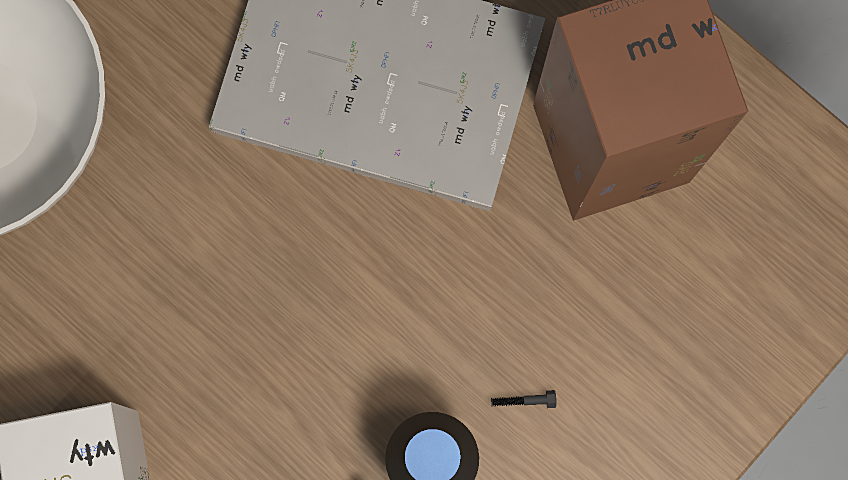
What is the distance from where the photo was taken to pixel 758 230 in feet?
3.56

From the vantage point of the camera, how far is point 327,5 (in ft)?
3.57

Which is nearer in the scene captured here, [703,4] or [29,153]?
[703,4]

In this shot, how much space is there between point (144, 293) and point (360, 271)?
13.4cm

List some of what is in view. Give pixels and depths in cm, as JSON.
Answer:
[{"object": "box", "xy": [634, 99], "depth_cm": 89.0}, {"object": "book", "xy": [383, 88], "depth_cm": 108.1}]

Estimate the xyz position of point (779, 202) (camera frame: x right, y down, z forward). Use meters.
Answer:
(0.221, -0.023, 1.088)

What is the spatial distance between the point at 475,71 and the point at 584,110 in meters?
0.19

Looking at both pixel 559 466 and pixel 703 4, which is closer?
pixel 703 4

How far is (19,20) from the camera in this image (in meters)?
1.09

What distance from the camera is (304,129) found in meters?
1.08

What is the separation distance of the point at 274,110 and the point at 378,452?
0.22 m

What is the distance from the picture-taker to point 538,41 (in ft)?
3.56

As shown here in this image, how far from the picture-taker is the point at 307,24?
1087mm

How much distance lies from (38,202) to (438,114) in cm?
24.9

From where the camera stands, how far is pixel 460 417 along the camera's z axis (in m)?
1.07

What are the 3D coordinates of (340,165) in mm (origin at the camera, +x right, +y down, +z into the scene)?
(-52, -46, 1079)

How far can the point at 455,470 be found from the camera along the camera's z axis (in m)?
0.94
